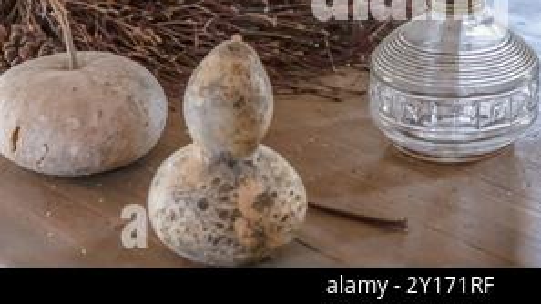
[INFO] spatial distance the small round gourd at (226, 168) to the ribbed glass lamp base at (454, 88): 0.24 meters
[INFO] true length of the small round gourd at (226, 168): 0.17 meters
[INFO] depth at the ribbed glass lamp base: 1.84 meters
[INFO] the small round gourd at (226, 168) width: 0.10 meters
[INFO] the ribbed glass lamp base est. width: 0.14 meters
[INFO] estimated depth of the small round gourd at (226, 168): 1.69 meters
